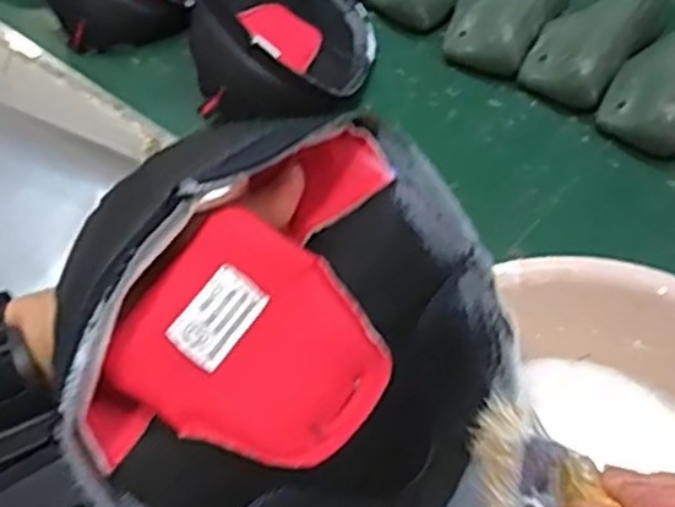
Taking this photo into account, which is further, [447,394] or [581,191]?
[581,191]

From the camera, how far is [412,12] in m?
0.818

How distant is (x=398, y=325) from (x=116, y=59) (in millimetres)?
596

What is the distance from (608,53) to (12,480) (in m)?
0.621

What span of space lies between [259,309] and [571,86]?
53.3cm

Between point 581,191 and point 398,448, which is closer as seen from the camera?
point 398,448

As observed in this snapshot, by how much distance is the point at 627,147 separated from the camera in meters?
0.722

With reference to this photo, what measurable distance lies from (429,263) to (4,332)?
178 millimetres

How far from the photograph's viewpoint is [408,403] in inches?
13.70

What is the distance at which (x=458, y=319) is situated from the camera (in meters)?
0.338

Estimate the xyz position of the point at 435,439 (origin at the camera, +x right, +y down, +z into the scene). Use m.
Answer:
(0.045, 0.084, 0.356)

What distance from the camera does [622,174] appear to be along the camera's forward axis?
2.313ft

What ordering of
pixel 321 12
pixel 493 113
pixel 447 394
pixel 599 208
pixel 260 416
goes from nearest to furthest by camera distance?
1. pixel 260 416
2. pixel 447 394
3. pixel 599 208
4. pixel 493 113
5. pixel 321 12

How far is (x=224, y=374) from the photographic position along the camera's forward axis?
0.303 m

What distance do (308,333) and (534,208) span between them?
421 millimetres

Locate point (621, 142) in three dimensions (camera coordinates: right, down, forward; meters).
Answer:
(0.268, -0.105, 0.722)

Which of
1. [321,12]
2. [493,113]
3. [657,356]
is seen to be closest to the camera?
[657,356]

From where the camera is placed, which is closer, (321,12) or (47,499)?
(47,499)

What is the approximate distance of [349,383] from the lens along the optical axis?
0.332 meters

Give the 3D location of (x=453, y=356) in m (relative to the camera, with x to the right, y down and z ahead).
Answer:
(0.051, 0.046, 0.344)

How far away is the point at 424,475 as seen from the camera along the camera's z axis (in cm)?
35.1

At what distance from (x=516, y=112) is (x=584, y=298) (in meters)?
0.339

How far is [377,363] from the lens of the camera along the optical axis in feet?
1.089
